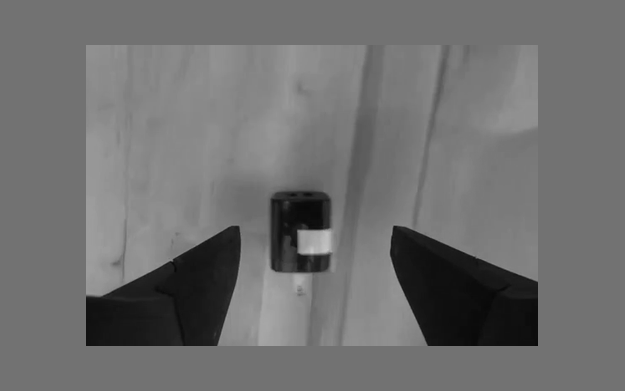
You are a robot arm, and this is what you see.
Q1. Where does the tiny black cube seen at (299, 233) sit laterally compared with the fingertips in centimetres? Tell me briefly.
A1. Something like 0.9 centimetres left.

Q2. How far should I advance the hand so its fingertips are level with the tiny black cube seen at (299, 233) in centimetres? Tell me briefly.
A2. Estimated 2.4 centimetres.

